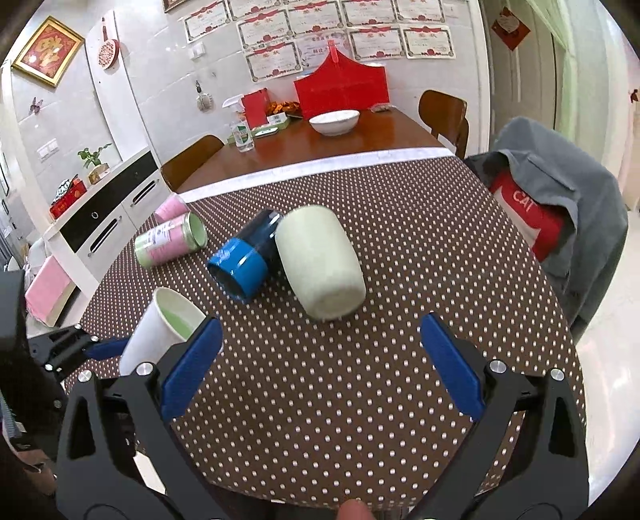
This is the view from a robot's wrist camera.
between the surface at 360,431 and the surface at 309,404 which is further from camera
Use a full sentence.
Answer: Between the surface at 360,431 and the surface at 309,404, the object deeper in the scene is the surface at 309,404.
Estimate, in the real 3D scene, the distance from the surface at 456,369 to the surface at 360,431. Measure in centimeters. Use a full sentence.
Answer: The estimated distance from the surface at 360,431 to the surface at 456,369 is 13.2 cm.
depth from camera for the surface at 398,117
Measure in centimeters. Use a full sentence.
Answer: Judging by eye, the surface at 398,117 is 79.7 cm from the camera.
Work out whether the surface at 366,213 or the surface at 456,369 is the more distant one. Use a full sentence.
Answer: Given the surface at 366,213 and the surface at 456,369, the farther one from the lens is the surface at 366,213.
